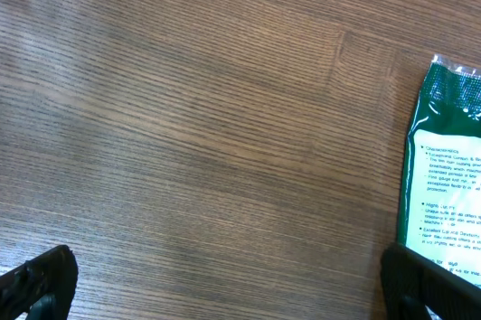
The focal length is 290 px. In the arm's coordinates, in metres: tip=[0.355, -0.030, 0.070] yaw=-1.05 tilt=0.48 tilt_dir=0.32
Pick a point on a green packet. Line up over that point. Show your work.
Green packet: at (457, 221)
Going straight down, the gripper lands at: (213, 215)
Gap right in the image: about 0.147 m
Gap up in the image: about -0.003 m
Image right, in the arm's axes = (cos(yaw), sin(yaw)) = (cos(-1.05), sin(-1.05)) = (0.498, -0.867)
Image up, in the arm's axes = (-sin(yaw), cos(yaw)) = (0.867, 0.498)
Move = gap right * image right + gap up * image up = 0.147 * (0.498, -0.867) + (-0.003) * (0.867, 0.498) = (0.071, -0.129) m
Target = tip + move = (0.355, -0.030) + (0.071, -0.129) = (0.426, -0.159) m
Distance to move = sqrt(0.071^2 + (-0.129)^2) = 0.147 m
Lined up before moving (within 0.02 m)? 0.147 >= 0.02, so no
